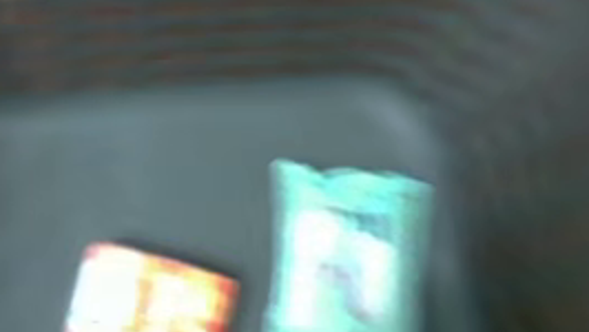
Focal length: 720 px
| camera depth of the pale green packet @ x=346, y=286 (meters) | 0.399 |
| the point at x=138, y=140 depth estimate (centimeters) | 41.1 |
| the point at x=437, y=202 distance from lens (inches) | 17.3 |
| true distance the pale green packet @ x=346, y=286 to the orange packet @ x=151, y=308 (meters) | 0.104 |
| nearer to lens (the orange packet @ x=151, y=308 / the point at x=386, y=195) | orange packet @ x=151, y=308 |
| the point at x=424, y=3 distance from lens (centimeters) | 37.1 |
